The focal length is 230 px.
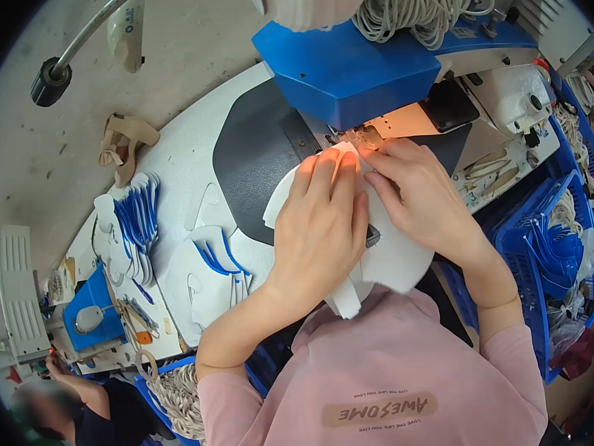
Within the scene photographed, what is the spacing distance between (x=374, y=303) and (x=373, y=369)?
0.629 ft

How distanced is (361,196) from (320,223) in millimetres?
57

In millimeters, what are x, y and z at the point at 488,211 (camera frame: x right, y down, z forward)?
(763, -58, 674)

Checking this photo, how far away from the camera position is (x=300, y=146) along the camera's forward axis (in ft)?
0.778

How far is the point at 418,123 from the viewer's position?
0.708 ft

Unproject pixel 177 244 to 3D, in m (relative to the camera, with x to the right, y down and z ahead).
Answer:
(-0.267, 0.045, 0.457)

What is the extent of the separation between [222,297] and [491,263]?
0.428 meters

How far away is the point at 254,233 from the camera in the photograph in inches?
9.36

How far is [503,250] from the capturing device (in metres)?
0.424

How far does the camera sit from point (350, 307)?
0.226 metres

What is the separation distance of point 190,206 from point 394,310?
45.7cm

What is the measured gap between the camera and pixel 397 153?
0.180 m

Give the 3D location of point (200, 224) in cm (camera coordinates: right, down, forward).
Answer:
(-20.6, 0.1, 45.5)

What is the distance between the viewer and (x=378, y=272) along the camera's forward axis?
22.7 cm

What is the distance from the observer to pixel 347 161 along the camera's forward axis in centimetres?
21.1

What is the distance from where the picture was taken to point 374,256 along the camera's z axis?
221 millimetres
